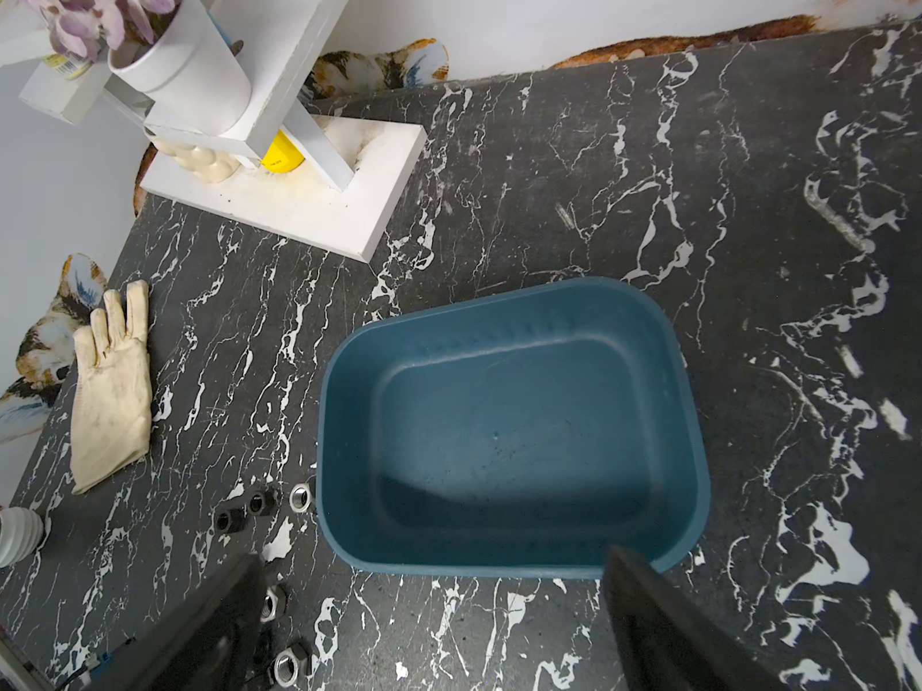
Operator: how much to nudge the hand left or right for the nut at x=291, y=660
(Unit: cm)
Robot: Left: 12.0 cm.
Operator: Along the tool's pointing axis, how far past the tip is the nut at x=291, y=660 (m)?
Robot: 0.116 m.
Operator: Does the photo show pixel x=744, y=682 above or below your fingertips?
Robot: Below.
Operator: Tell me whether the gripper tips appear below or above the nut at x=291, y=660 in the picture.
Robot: Above.
